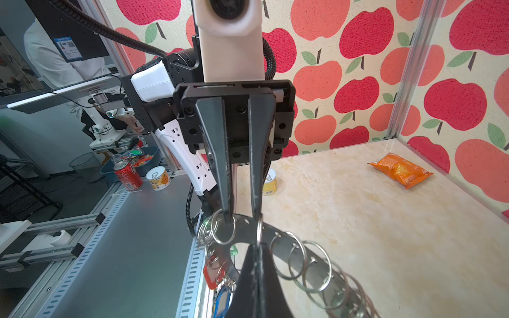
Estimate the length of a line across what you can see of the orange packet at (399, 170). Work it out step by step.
Actual size ≈ 7.9 cm
Opposite edges: (395, 180), (405, 159)
Size in pixels = √((405 − 395)² + (180 − 159)²) = 23 px
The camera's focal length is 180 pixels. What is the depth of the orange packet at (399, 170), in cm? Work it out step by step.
Depth = focal length × actual size / size in pixels = 180 × 7.9 / 23 = 61.8 cm
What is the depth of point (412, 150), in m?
0.722
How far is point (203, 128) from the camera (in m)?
0.120
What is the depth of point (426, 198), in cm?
53.6
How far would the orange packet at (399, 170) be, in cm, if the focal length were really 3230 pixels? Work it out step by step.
Depth = focal length × actual size / size in pixels = 3230 × 7.9 / 23 = 1109.4 cm
